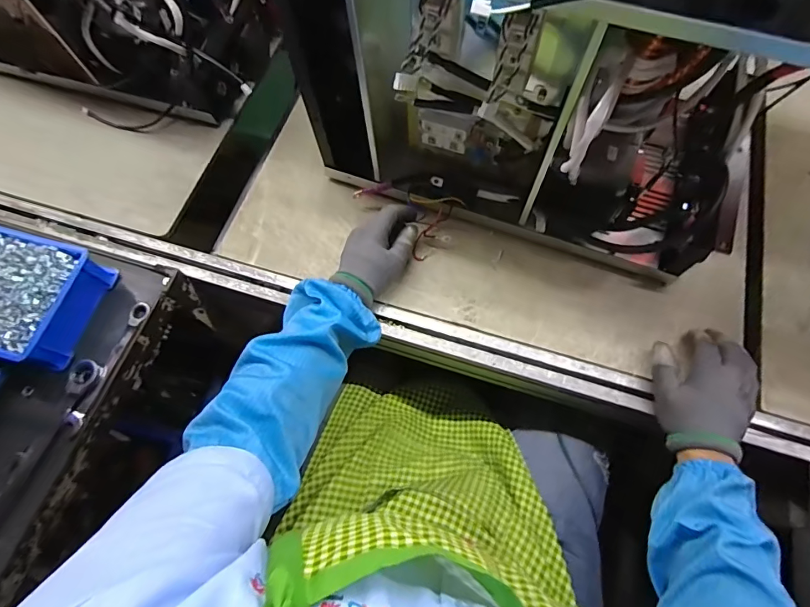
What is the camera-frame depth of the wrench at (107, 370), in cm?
53.8
